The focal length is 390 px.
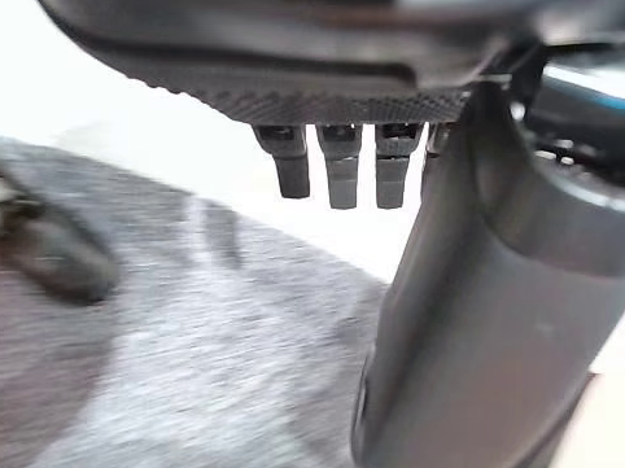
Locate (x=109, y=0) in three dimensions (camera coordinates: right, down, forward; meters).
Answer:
(-0.025, -0.029, 0.051)

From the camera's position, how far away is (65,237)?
411mm

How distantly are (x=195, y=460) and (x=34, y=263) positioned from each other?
0.862ft

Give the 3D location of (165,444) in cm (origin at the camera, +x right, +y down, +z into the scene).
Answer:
(-15.5, 22.4, 44.7)

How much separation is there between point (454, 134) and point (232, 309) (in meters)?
0.451

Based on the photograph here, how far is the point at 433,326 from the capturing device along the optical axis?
0.063 meters

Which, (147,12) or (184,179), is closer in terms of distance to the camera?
(147,12)

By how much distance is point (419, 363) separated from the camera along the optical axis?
0.068 metres

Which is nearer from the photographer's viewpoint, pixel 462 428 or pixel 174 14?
pixel 174 14

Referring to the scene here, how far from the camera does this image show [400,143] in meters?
0.143

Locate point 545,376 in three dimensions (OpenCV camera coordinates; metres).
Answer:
(0.038, 0.023, 0.061)

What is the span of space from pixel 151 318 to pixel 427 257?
44.1 centimetres

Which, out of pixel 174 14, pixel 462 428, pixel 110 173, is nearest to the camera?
pixel 174 14

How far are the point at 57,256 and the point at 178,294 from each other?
4.64 inches

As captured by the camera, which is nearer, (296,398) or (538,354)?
(538,354)

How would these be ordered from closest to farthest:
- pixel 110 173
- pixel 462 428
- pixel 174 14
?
pixel 174 14
pixel 462 428
pixel 110 173

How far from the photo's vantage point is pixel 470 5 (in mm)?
42

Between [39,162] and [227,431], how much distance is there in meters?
0.344

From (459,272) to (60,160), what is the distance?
459 millimetres

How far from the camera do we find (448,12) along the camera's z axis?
4.3cm

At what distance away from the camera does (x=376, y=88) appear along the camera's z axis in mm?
59

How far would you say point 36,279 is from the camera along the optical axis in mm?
397

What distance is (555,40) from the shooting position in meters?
0.044
